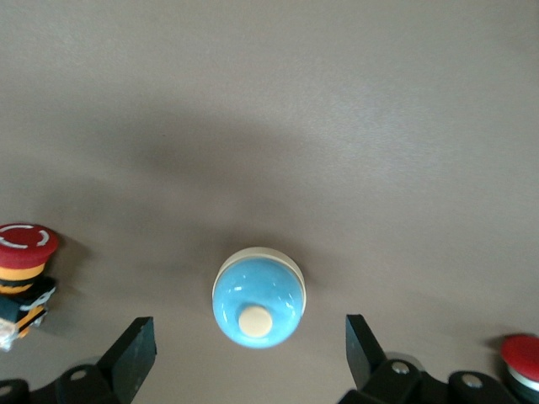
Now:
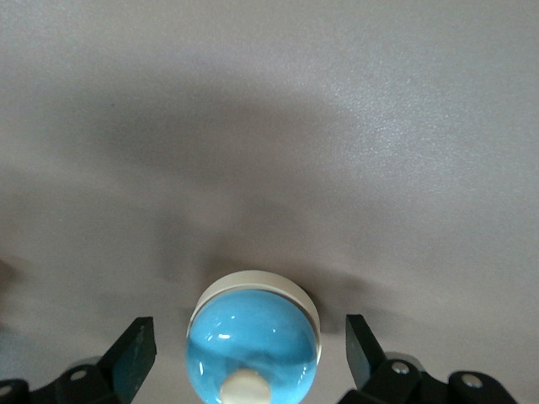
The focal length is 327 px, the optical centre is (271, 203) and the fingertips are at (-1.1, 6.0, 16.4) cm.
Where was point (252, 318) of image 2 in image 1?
[258, 276]
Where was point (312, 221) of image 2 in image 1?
[297, 212]
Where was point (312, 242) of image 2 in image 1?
[298, 226]
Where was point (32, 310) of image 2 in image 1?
[100, 279]
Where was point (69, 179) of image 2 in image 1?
[130, 184]
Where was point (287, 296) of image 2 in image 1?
[281, 262]
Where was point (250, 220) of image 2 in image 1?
[255, 211]
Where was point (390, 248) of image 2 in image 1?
[351, 230]
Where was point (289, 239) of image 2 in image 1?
[282, 224]
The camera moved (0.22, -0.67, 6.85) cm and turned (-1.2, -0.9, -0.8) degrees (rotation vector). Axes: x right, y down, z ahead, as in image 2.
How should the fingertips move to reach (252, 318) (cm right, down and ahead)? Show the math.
Match in image 1: (258, 276)
Lens distortion: small
With the camera's turn undone = (258, 276) rotated by (1.2, 0.9, 0.8) degrees = (262, 269)
Parallax in y = 269 - 318 = -49 px
Pixels from centre = 269 - 203 = 66 px
Depth = (focal length * move down - pixels from centre * move ahead) / parallax = (327 * (-0.67) - 66 * 6.85) / (-49) = (-219.09 - 452.1) / (-49) = -671.19 / (-49) = 13.7 cm
Right of the camera = (x - centre x) * depth / focal length = (252 - 271) * 13.7 / 327 = -0.8 cm
Down from the camera = (y - centre y) * depth / focal length = (318 - 203) * 13.7 / 327 = 4.8 cm
From the fingertips = (right, down, depth) - fingertips = (-0.8, 4.8, 13.7) - (-1.1, 6.0, 16.4) = (0.3, -1.2, -2.7) cm
Between the fingers? maybe
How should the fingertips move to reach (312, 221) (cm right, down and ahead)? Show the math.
Match in image 1: (297, 212)
Lens distortion: small, but there's too little parallax to triangulate reliably
Depth ≈ 14.4 cm
Right of the camera = (x - centre x) * depth / focal length = (312 - 271) * 14.4 / 327 = 1.8 cm
Down from the camera = (y - centre y) * depth / focal length = (221 - 203) * 14.4 / 327 = 0.8 cm
From the fingertips = (right, down, depth) - fingertips = (1.8, 0.8, 14.4) - (-1.1, 6.0, 16.4) = (2.9, -5.2, -2.0) cm
Between the fingers? no
